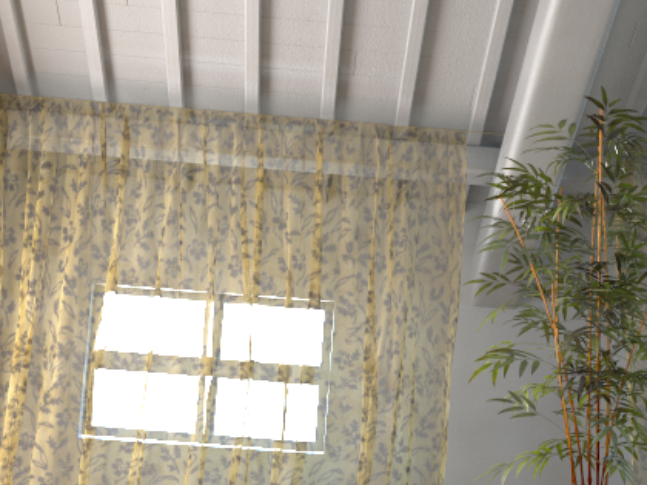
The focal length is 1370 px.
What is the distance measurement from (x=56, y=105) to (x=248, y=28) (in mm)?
9467

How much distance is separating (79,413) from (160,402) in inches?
39.8

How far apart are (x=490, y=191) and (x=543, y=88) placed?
4.13ft

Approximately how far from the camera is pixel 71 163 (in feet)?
53.2

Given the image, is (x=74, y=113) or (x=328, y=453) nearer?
(x=328, y=453)

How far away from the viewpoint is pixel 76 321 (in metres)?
15.7

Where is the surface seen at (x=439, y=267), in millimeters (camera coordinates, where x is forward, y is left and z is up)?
(14196, -1214, -257)

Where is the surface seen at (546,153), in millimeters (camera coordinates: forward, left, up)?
(7081, -1161, 466)

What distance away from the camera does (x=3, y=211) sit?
52.5ft

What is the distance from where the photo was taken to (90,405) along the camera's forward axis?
2257cm

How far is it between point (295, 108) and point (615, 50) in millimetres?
1838

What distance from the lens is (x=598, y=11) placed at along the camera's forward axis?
617 cm

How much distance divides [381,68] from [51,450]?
30.4 feet

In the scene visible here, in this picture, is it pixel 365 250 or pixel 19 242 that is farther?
pixel 19 242

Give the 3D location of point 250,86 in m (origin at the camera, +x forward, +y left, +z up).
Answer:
(7.59, 0.40, 0.86)

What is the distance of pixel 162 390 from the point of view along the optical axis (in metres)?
15.2

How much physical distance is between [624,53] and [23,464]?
10461 mm

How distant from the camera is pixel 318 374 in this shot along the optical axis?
14.5 metres

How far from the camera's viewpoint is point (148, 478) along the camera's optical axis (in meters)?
15.0

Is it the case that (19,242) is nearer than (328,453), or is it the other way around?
(328,453)

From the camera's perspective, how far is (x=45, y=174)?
16.3 metres
